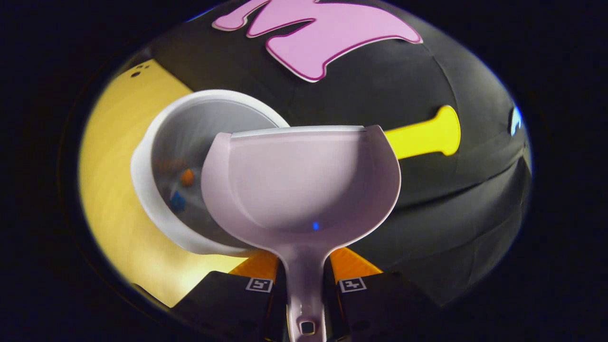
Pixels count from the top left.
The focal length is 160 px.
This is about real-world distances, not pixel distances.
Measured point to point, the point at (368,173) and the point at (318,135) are 7.5 centimetres apart.
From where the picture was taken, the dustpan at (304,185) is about 16.4 centimetres away.
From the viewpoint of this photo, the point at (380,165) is 15.9 centimetres away.
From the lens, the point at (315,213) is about 15.5 centimetres away.
